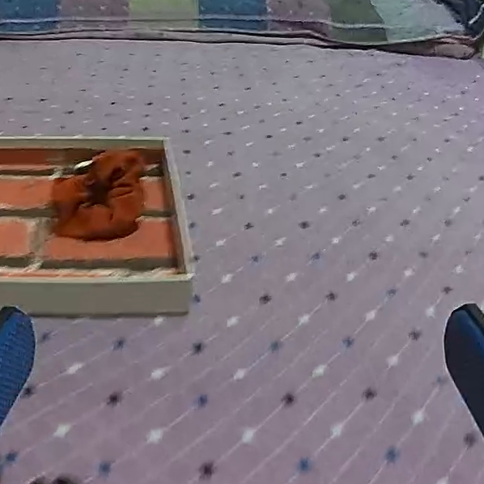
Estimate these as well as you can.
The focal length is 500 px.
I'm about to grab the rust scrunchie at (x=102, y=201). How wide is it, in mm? Roughly 79 millimetres.
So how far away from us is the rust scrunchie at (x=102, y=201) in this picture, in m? 0.435 metres.
